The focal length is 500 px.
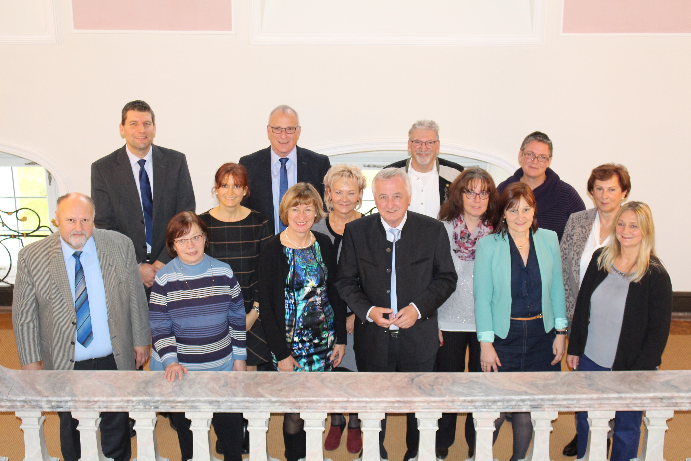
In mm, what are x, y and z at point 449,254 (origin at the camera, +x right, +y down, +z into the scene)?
(510, 119, 2453)

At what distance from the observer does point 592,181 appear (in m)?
2.65

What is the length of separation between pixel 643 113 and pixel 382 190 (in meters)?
3.50

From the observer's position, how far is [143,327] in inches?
101

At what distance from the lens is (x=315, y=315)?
248 centimetres

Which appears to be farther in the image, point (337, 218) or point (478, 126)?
point (478, 126)

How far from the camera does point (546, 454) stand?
1.77 metres

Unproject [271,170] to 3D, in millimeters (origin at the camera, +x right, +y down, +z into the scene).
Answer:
(-494, -401, 3312)

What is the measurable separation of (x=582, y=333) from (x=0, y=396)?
2.40 metres

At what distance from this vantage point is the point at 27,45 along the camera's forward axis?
4.48 metres

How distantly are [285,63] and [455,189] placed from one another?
2639 millimetres

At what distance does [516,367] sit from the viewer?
2430mm

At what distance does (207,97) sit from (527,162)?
116 inches

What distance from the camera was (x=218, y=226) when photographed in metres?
2.69

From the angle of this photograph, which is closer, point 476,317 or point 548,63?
point 476,317

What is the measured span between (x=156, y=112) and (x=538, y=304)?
3.75 m

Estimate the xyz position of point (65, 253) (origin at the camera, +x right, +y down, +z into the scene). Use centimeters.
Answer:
(-133, 11, 237)

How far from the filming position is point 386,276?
242 centimetres

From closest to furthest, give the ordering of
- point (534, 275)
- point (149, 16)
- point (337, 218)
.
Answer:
point (534, 275) → point (337, 218) → point (149, 16)

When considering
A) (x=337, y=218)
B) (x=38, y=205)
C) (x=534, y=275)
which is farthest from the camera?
(x=38, y=205)

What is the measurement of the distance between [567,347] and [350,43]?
3137 mm

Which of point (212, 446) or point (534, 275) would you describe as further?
point (212, 446)

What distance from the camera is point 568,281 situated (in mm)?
2803
